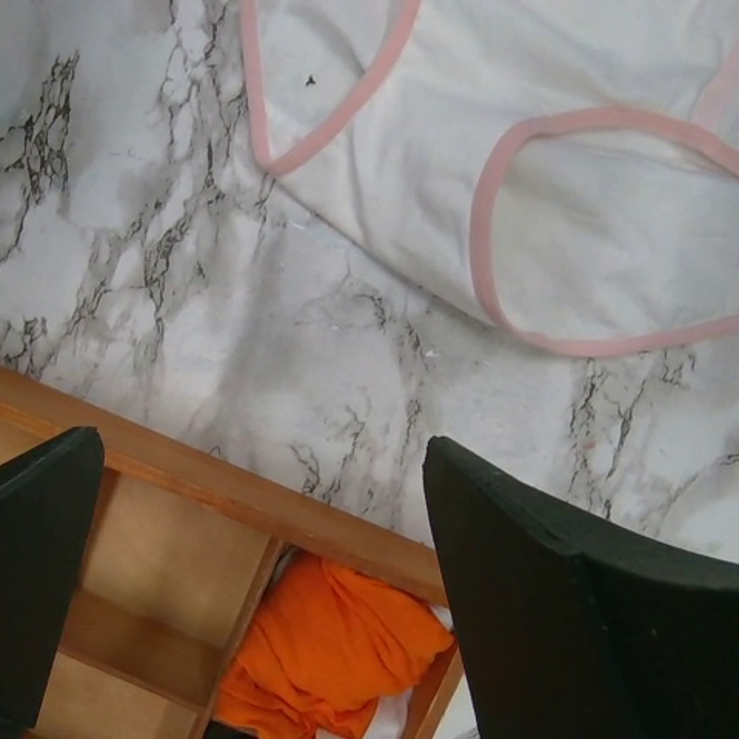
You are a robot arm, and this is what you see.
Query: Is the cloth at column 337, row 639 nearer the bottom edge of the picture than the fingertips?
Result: Yes
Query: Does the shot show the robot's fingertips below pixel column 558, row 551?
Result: No
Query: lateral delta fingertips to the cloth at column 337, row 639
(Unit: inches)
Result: Right 1.1 inches
